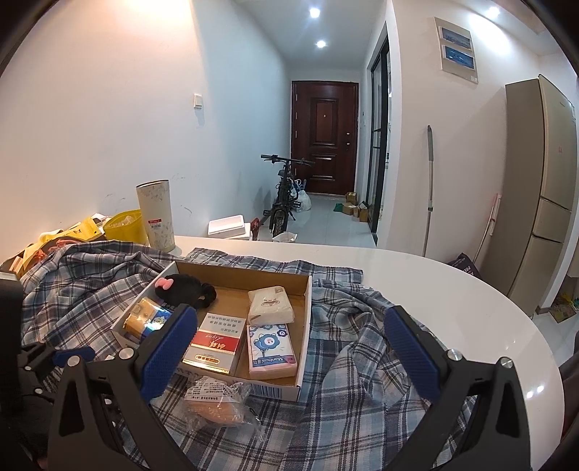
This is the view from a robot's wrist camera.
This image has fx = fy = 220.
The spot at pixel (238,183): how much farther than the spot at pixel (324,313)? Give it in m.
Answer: about 1.617m
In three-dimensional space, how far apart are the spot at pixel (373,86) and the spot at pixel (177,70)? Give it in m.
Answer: about 2.607m
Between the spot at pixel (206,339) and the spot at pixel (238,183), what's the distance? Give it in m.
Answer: about 1.840m
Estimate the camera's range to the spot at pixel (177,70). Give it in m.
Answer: about 0.830m
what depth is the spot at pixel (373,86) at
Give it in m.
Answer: about 2.337m
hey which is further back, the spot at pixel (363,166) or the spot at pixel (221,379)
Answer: the spot at pixel (363,166)
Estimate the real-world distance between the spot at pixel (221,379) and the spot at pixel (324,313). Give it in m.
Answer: about 0.172m
